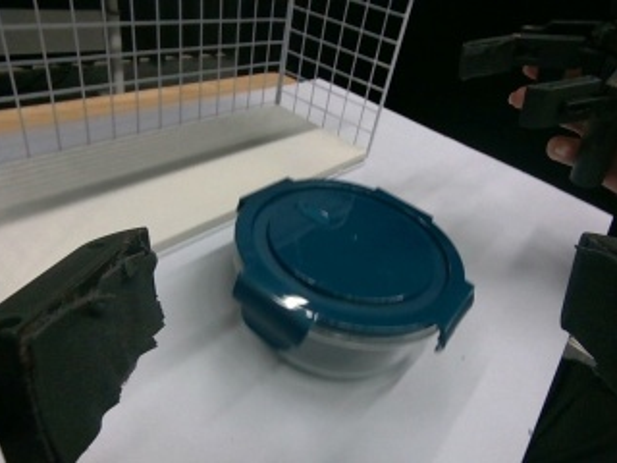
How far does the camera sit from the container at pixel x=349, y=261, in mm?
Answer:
247 mm.
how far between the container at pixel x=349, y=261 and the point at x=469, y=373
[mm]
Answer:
125 mm.
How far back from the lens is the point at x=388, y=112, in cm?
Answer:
68 cm.
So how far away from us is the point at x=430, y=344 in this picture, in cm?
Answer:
30 cm.
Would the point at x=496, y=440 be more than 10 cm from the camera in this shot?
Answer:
Yes.
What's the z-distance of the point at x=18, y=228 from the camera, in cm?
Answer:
30 cm.
